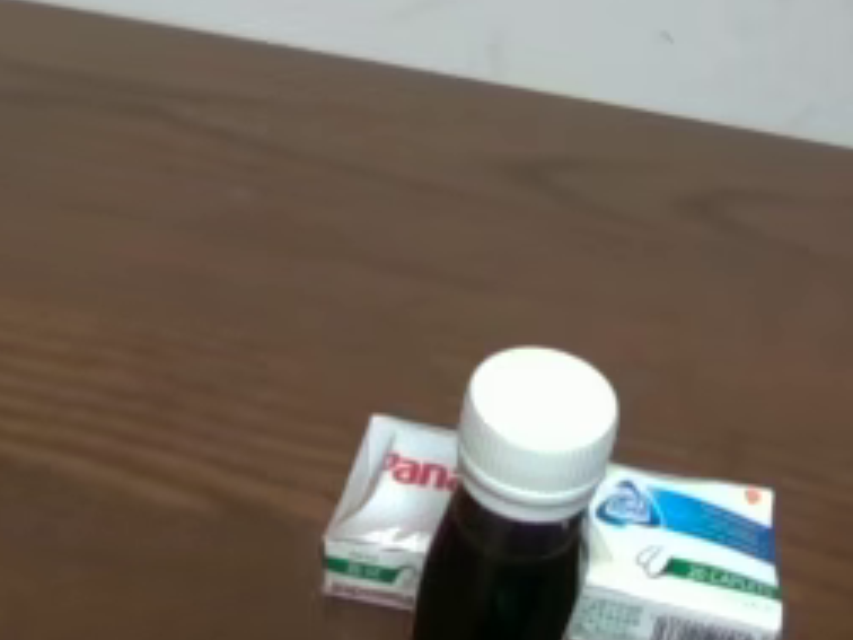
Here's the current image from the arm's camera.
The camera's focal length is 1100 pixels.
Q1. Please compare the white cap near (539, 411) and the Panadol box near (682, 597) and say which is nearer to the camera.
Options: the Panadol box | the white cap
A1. the white cap

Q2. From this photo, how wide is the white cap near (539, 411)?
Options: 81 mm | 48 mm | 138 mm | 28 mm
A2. 28 mm

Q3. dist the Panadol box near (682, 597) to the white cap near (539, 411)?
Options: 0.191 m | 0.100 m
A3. 0.100 m

